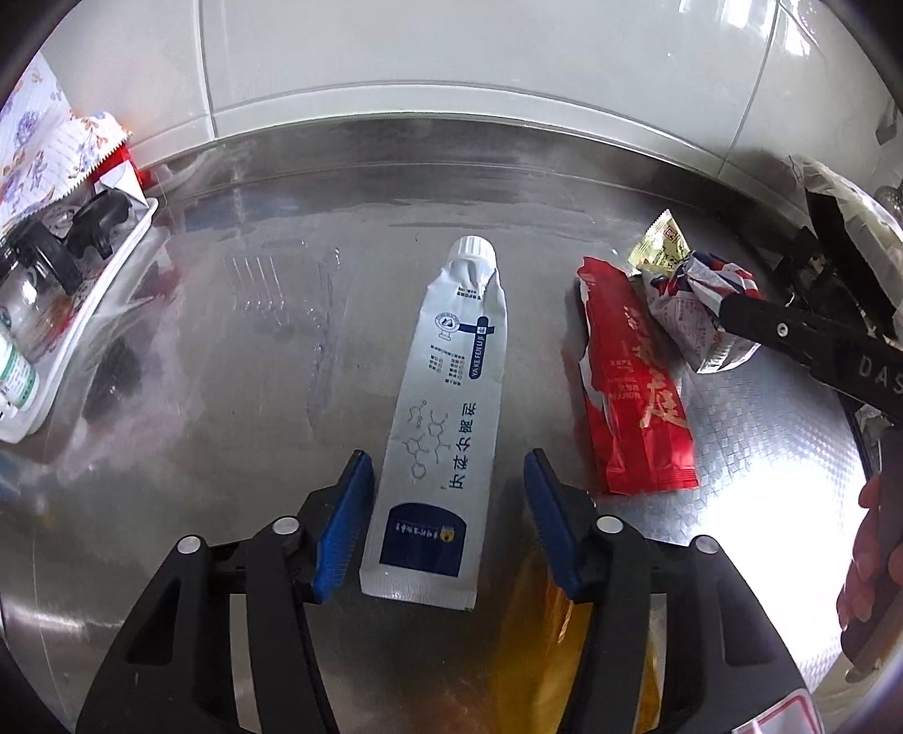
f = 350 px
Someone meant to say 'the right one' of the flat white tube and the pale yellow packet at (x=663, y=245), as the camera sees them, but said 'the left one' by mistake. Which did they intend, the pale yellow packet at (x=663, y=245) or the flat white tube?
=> the pale yellow packet
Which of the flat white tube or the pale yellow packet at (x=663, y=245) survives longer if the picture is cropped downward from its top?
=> the flat white tube
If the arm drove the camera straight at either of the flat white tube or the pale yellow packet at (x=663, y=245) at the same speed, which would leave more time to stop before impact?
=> the pale yellow packet
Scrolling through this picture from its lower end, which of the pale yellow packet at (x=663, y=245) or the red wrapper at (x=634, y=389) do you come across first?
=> the red wrapper
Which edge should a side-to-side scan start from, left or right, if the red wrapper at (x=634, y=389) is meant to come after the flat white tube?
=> left
